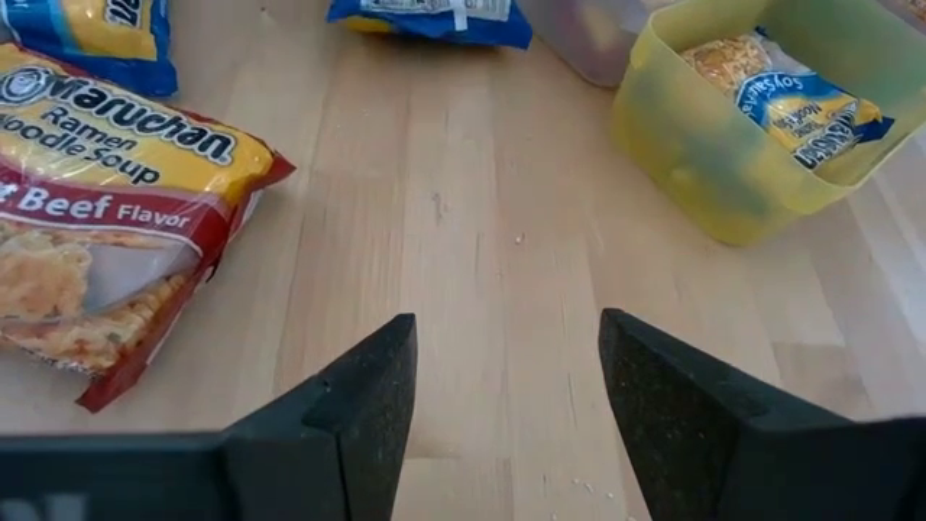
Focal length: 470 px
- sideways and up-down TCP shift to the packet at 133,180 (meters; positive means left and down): [+0.131, -0.023]
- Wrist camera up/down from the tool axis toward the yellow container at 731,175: up
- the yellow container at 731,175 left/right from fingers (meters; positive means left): -0.122
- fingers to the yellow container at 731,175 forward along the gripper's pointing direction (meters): 0.134
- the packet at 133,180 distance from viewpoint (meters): 0.171
